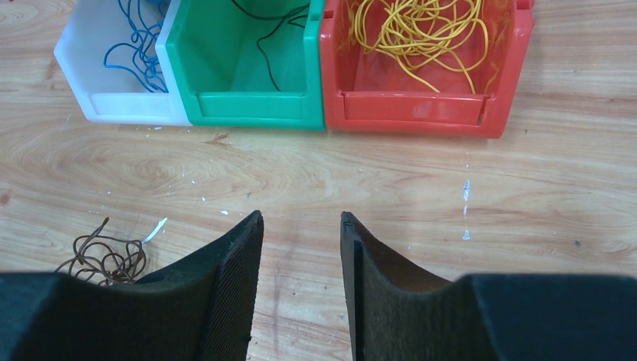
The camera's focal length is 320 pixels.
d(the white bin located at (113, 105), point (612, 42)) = 41.2 cm
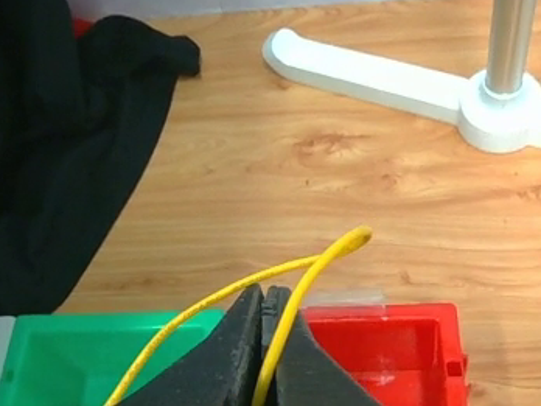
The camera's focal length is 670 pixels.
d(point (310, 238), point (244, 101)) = 13.8 cm
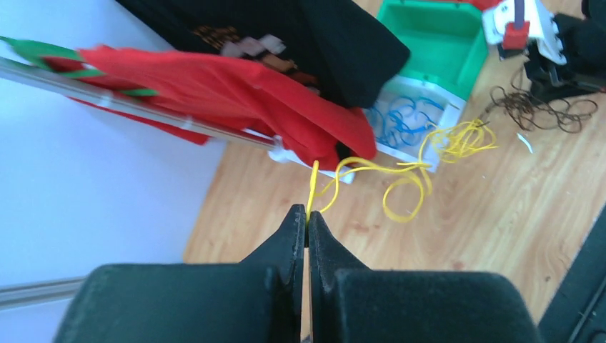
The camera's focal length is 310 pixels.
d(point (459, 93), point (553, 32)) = 16.2 cm
